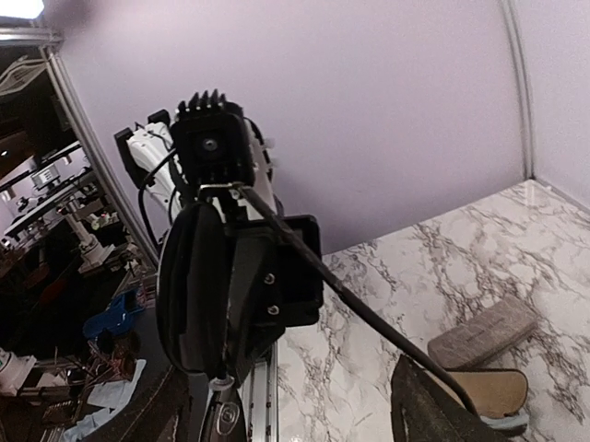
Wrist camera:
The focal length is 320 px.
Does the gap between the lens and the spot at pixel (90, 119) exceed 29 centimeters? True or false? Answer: true
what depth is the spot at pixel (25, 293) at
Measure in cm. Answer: about 238.0 centimeters
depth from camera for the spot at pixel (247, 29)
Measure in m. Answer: about 0.556 meters
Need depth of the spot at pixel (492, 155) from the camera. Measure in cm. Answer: about 68.7 centimeters
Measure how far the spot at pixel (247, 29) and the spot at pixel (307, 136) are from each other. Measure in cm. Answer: about 26.1 centimeters
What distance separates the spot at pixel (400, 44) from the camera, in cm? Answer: about 57.4 centimeters
